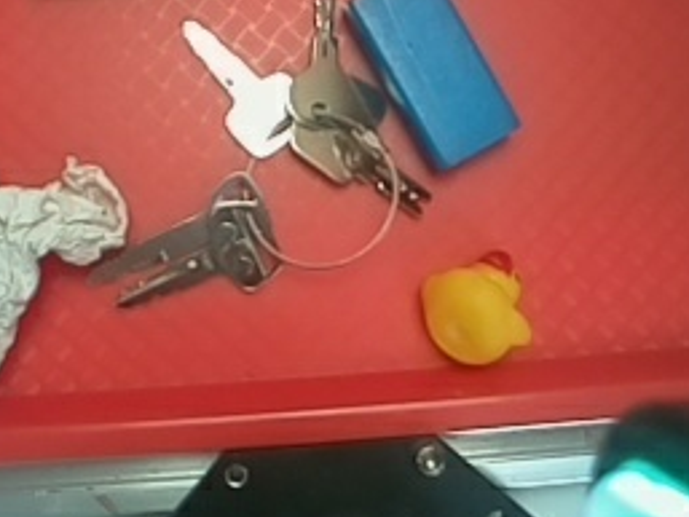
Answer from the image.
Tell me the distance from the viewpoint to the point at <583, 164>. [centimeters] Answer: Around 30.5 centimeters.
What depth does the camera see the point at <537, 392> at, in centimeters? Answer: Somewhere near 28.5 centimeters.
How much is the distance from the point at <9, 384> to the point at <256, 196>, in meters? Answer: 0.101 meters or so.
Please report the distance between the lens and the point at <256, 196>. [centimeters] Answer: Close to 29.2 centimeters.
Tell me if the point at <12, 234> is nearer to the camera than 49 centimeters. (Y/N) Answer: Y
